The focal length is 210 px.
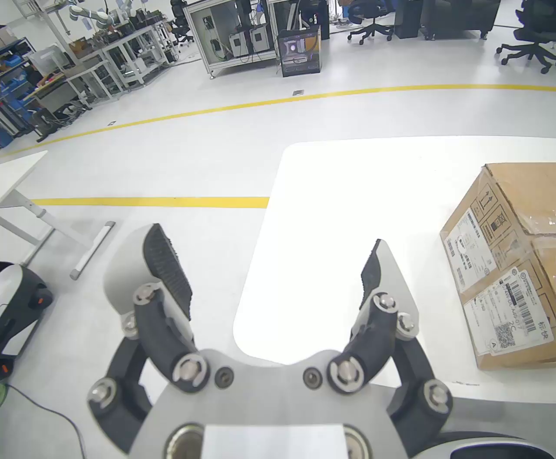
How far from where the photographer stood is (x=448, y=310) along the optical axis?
278mm

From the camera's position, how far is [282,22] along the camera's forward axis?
206.9 centimetres

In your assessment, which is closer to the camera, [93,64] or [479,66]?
[479,66]

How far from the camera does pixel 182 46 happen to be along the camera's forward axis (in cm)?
365.2

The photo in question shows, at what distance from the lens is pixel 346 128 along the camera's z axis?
1446 mm

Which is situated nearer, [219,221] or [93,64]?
[219,221]

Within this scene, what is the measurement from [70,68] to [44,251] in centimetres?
374.7

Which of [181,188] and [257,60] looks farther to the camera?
[257,60]

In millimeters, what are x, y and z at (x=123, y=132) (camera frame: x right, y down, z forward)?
(-1513, -1007, 2054)

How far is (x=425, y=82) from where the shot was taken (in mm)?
1588

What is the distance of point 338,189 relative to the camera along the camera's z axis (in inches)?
16.77

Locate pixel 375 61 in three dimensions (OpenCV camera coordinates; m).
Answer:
(1.017, -1.635, 1.906)

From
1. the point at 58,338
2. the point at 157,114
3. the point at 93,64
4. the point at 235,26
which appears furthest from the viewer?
the point at 93,64

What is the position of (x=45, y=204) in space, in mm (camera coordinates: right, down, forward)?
(-1928, -223, 1650)

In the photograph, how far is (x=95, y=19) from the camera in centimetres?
288.9

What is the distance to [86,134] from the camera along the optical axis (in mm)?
2228

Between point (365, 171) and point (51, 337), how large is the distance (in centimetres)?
164.5

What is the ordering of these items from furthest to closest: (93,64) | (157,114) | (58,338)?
(93,64) → (157,114) → (58,338)

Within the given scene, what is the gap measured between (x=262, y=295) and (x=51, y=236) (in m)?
1.96

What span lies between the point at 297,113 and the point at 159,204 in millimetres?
1256

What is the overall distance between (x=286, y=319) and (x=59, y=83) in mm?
5261

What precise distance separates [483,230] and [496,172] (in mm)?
68

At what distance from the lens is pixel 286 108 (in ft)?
5.63
